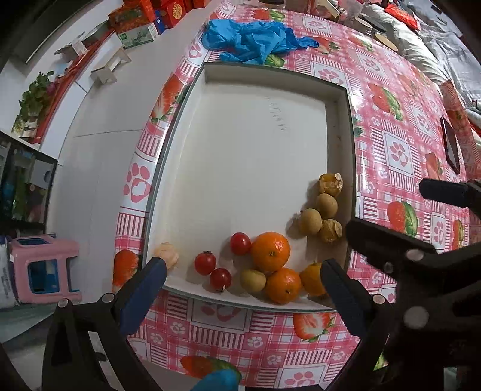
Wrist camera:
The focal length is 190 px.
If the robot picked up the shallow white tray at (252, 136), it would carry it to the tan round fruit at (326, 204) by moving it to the right in the frame.
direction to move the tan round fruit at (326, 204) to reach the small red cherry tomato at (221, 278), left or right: left
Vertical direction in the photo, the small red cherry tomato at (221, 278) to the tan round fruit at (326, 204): up.
